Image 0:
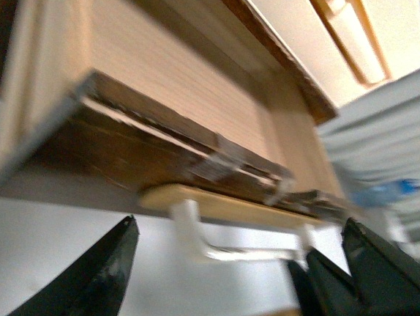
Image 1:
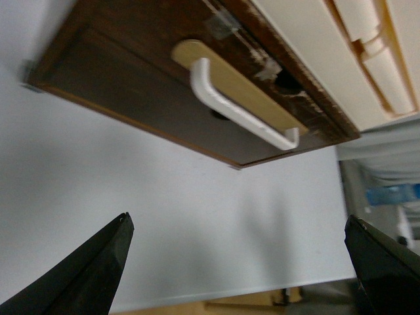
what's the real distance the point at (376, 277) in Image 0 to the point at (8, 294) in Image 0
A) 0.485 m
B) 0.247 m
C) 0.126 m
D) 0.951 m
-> B
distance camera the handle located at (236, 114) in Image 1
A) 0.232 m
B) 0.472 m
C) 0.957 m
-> A
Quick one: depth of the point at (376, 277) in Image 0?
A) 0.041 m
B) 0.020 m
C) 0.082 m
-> C
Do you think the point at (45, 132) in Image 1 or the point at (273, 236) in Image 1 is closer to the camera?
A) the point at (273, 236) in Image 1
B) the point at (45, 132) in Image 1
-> B
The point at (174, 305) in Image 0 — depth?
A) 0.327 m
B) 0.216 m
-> A
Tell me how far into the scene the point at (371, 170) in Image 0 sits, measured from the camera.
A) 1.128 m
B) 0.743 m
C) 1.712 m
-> A
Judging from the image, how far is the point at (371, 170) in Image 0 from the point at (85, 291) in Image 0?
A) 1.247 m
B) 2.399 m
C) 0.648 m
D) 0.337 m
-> A
